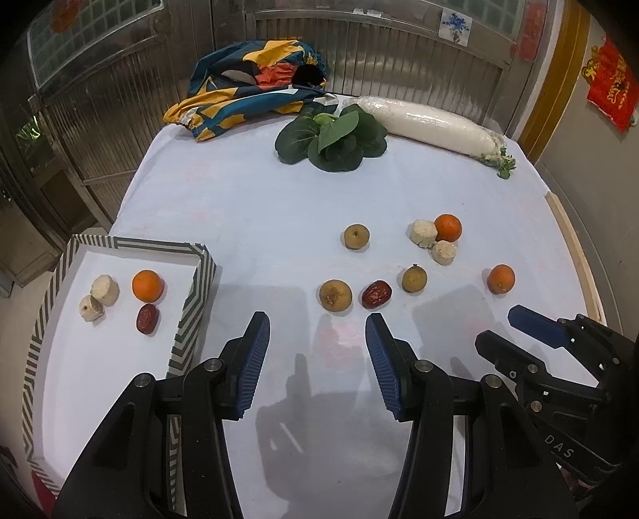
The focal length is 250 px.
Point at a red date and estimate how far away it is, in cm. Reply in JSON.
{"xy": [378, 292], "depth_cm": 20.4}
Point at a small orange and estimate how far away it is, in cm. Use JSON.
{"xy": [147, 285], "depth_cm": 18.9}
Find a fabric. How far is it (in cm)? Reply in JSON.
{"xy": [245, 80], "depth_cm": 39.0}
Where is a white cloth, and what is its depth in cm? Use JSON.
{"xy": [318, 447], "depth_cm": 14.9}
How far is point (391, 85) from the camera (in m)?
0.461
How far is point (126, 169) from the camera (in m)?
0.645
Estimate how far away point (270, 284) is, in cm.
22.3
